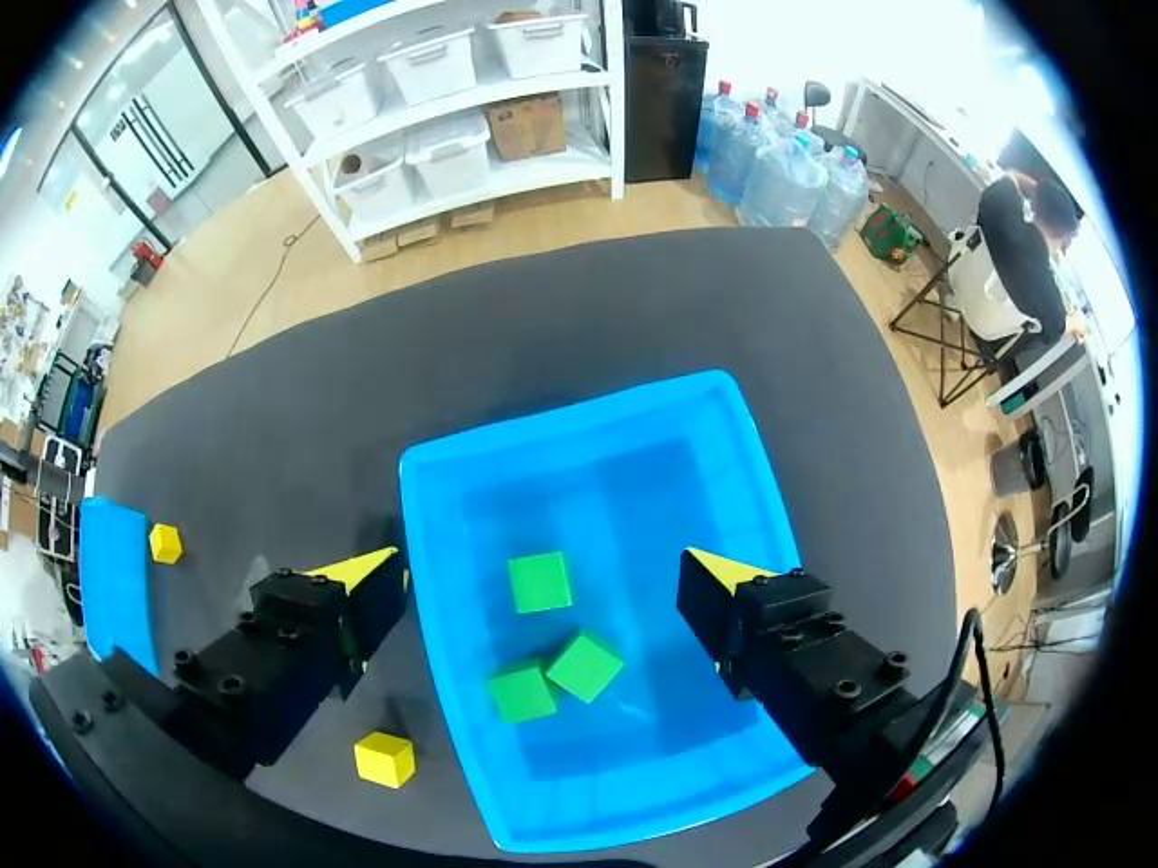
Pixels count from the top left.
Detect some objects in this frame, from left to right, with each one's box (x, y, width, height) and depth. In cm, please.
white storage bin: [333, 136, 81, 85], 106.5 cm
white shelf: [347, 132, 265, 109], 122.4 cm
blue plastic tray: [400, 371, 411, 483], 22.5 cm
white storage bin: [405, 110, 85, 89], 102.8 cm
cardboard box: [485, 92, 80, 69], 110.9 cm
green cube: [489, 658, 68, 65], 16.2 cm
green cube: [508, 552, 64, 61], 17.9 cm
green cube: [546, 631, 78, 72], 16.3 cm
large water bottle: [707, 103, 57, 103], 99.7 cm
large water bottle: [736, 132, 91, 94], 90.0 cm

